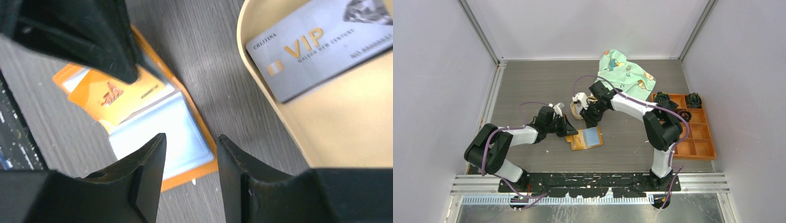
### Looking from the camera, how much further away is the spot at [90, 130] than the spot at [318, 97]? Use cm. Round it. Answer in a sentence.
The spot at [90, 130] is more remote from the camera than the spot at [318, 97] by 7 centimeters.

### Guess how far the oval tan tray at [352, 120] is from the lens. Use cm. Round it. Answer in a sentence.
The z-distance from the camera to the oval tan tray at [352, 120] is 16 centimeters.

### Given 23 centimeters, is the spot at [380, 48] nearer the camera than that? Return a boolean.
True

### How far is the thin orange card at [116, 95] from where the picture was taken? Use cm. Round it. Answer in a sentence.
The distance between the lens and the thin orange card at [116, 95] is 18 centimeters.

